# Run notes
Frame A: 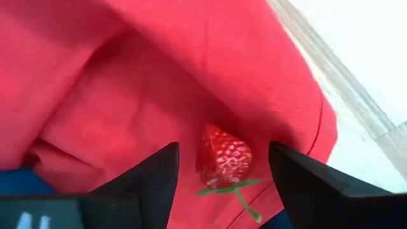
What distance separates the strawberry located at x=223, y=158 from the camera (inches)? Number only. 3.9
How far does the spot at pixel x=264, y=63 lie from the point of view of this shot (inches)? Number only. 3.3
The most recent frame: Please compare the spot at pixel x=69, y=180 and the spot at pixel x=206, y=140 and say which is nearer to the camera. spot at pixel x=206, y=140
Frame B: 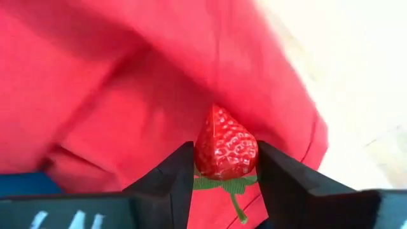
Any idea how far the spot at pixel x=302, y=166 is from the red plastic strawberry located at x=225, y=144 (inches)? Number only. 1.2
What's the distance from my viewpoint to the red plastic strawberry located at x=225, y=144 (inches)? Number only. 3.5
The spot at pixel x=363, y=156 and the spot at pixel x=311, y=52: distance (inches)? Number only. 2.8
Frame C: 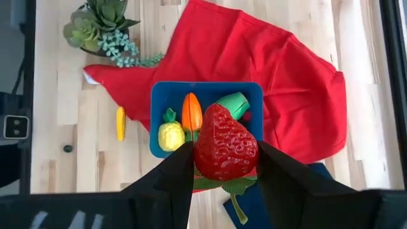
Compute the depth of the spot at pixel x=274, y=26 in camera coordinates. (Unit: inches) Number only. 16.4
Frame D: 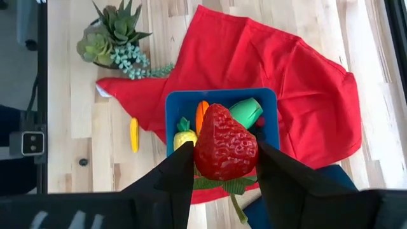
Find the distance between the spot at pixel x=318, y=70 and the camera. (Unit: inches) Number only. 15.4
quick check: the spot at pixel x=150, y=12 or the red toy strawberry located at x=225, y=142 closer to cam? red toy strawberry located at x=225, y=142
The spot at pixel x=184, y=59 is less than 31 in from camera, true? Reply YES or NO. YES
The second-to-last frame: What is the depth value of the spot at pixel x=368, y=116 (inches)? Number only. 15.7
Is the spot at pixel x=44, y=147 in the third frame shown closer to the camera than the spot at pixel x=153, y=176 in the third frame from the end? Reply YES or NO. NO
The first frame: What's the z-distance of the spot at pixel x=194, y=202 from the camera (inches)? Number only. 5.2
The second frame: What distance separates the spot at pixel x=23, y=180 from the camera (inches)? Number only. 5.1
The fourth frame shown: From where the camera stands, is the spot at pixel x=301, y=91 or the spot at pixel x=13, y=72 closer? spot at pixel x=301, y=91
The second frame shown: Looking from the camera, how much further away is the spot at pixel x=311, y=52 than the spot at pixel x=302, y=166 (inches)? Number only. 1.5
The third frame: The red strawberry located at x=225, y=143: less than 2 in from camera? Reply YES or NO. NO
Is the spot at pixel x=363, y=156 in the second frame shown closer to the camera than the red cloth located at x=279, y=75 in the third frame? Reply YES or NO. YES
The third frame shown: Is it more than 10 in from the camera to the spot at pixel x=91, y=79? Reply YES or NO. YES
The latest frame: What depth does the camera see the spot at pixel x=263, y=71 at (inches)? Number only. 16.1
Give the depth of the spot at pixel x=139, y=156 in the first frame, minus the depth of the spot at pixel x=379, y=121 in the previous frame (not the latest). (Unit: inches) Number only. -10.6
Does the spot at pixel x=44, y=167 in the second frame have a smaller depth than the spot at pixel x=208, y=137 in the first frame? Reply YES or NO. NO
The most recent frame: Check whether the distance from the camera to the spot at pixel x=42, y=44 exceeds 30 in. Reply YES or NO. NO
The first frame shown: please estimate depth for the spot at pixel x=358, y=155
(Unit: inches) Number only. 4.6
